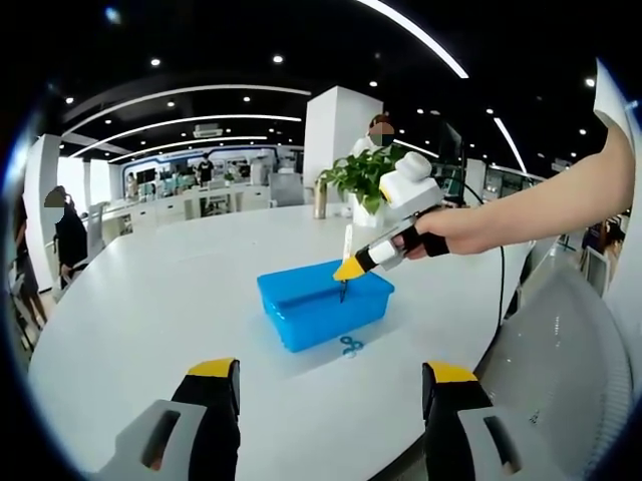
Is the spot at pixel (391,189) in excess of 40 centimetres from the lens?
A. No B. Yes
A. No

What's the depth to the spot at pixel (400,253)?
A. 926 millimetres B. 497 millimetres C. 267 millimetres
C. 267 millimetres

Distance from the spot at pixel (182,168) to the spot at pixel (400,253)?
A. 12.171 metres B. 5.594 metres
B. 5.594 metres

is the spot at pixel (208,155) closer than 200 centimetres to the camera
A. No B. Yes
A. No

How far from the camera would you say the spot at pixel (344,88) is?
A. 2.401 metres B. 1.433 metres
A. 2.401 metres

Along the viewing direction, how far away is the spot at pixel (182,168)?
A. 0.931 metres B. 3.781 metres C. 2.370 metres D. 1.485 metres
B. 3.781 metres

